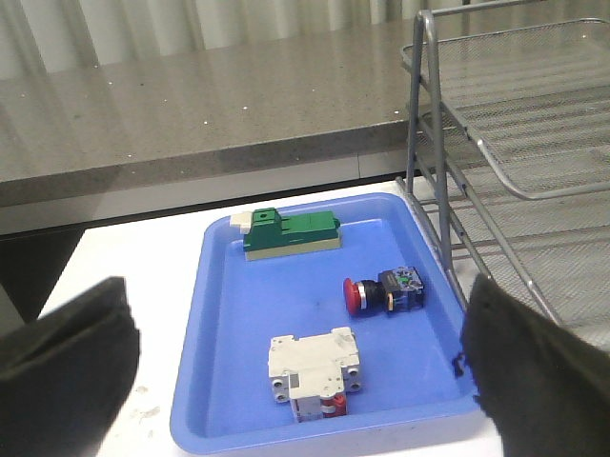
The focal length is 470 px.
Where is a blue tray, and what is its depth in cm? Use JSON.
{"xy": [246, 302], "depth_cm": 51.8}
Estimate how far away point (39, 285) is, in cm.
76.0
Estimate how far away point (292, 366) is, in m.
0.391
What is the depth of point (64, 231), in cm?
71.4
